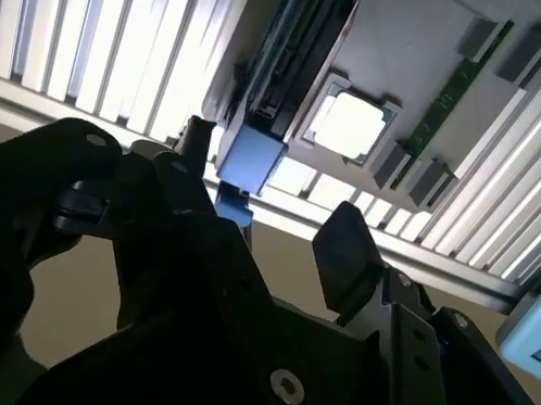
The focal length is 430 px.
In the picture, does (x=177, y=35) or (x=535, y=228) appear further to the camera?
(x=535, y=228)

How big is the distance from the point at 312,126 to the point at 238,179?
153 millimetres

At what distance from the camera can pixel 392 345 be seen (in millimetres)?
88

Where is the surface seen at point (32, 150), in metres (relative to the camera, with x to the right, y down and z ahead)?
(-0.049, -0.011, 0.086)

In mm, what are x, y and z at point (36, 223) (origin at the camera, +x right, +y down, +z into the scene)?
(-45, 4, 80)

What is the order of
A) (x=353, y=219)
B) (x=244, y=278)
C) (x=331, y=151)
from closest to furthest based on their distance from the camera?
(x=244, y=278) → (x=353, y=219) → (x=331, y=151)

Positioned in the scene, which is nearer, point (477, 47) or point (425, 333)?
point (425, 333)

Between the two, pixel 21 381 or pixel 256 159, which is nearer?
pixel 21 381

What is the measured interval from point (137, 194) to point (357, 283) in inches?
2.69

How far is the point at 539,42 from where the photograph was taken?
28.8cm

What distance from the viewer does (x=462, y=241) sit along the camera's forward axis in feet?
1.312

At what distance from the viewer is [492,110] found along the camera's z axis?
0.328m

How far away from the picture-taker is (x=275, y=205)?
14.81 inches

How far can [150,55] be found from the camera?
0.304 metres

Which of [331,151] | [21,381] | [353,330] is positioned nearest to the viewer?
[21,381]

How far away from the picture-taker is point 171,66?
0.309 metres

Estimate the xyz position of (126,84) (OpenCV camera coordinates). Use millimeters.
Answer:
(-107, -88, 314)

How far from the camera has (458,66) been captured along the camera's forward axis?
1.015ft

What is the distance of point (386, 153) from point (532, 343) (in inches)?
9.70

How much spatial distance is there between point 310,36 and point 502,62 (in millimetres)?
216

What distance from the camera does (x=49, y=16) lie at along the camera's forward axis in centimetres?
28.9

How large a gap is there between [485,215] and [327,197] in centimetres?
14.2
